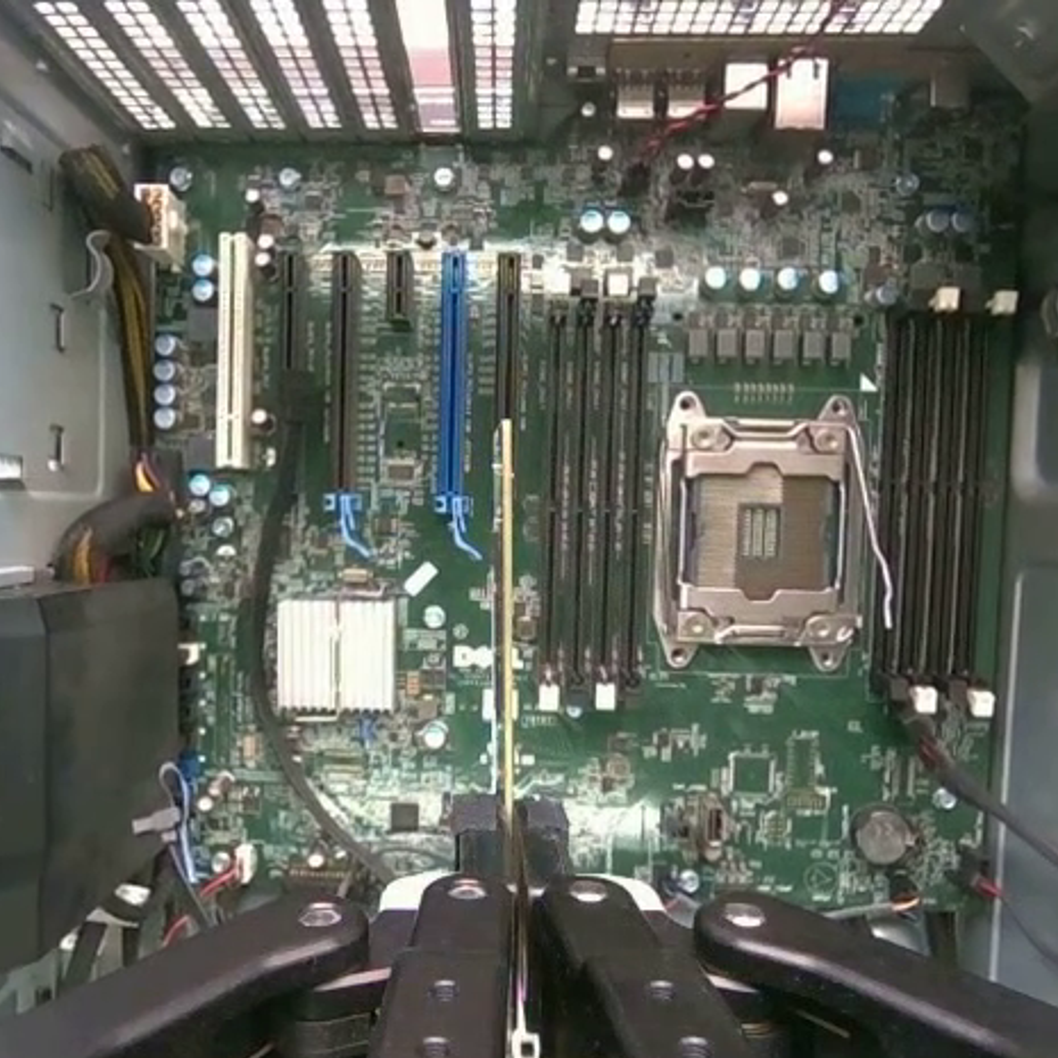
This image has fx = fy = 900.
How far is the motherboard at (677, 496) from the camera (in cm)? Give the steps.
True span ≈ 30.3 cm
Edges: (190, 491), (1002, 501)
Span in the image = √((1002 - 190)² + (501 - 491)²) = 812 px
Distance from the camera = focal length × true span / span in the image = 900 × 30.3 / 812 = 33.6 cm
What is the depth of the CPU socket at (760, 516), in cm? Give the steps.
True span ≈ 8.3 cm
Edges: (756, 645), (763, 420)
Span in the image = √((763 - 756)² + (645 - 420)²) = 225 px
Distance from the camera = focal length × true span / span in the image = 900 × 8.3 / 225 = 33.2 cm
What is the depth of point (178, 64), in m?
0.279
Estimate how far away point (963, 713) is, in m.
0.335
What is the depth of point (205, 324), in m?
0.336
